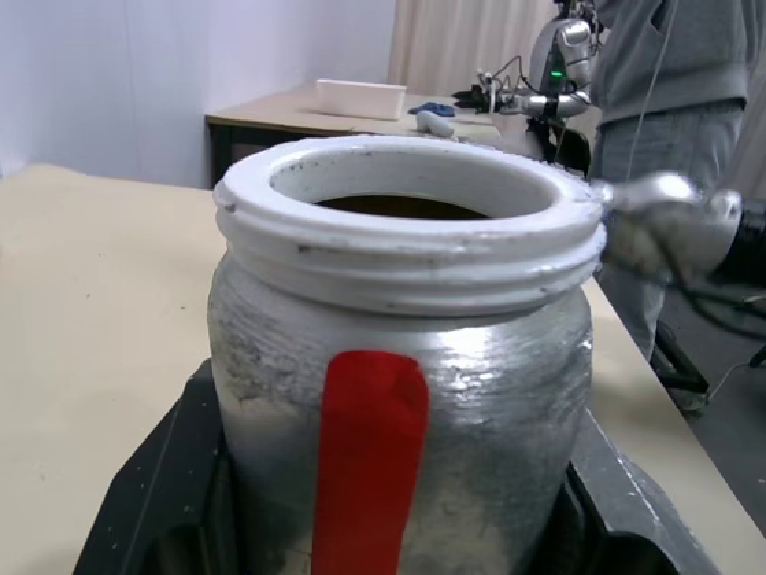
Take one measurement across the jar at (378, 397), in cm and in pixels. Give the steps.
Physical span: about 4.2 cm
Endpoints: (218, 397), (585, 397)
Apparent span = 585 - 218 = 367 px
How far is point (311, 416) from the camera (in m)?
0.056
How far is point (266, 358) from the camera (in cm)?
5.8
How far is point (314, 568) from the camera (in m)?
0.063
